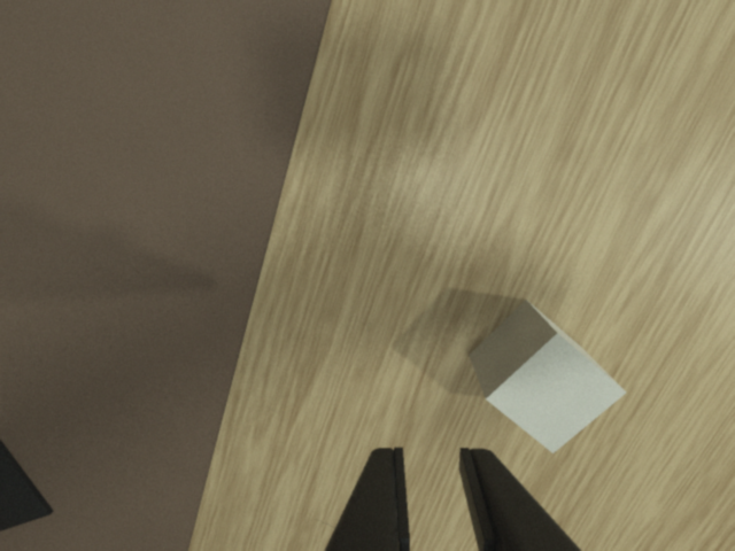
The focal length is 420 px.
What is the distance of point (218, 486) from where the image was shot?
7.55 inches

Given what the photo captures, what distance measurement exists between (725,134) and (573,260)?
6.2cm

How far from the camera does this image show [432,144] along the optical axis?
0.145 m

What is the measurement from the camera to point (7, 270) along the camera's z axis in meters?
0.168

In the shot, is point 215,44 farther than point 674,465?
No

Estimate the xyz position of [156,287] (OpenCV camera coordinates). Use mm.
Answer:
(-84, 5, 167)

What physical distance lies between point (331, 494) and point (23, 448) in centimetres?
14.4

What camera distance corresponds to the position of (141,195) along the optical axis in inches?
6.17

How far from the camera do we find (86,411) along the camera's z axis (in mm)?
185

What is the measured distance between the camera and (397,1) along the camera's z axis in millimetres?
134

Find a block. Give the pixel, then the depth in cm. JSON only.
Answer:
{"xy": [542, 378], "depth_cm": 13.3}

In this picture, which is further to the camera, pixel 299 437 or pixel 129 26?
pixel 299 437

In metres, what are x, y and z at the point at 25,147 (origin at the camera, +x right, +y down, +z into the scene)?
(-0.126, -0.047, 0.154)

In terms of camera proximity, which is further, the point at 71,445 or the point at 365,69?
the point at 71,445

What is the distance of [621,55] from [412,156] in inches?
2.89

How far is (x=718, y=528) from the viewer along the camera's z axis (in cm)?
18.3

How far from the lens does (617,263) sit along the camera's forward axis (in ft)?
0.503

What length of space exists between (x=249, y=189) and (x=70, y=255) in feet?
0.257
